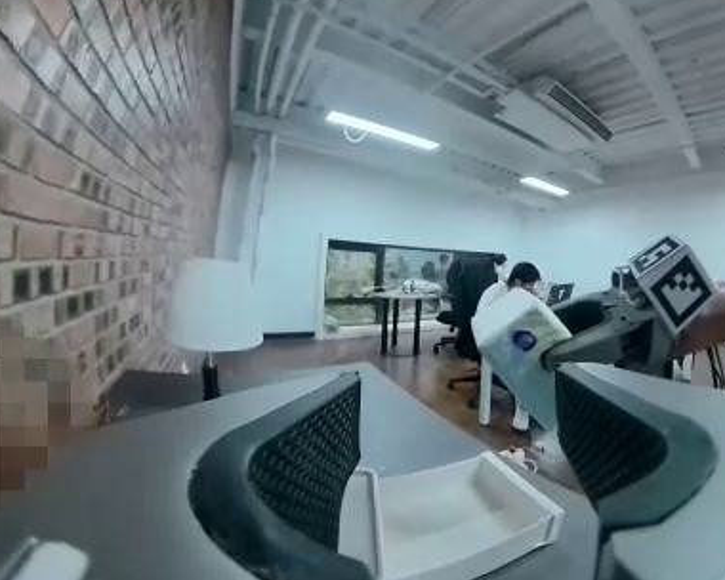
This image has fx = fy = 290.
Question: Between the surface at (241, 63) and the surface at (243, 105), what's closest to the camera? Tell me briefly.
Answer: The surface at (241, 63) sits closer.

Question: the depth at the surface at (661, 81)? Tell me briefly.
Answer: About 1.05 m.

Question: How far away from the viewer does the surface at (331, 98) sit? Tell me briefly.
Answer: I'd estimate 2.88 m.

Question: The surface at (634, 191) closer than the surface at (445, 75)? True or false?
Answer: false

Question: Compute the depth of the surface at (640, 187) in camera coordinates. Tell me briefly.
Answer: 2.91 m from the camera.

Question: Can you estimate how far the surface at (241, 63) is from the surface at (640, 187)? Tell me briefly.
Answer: Looks like 5.65 m.

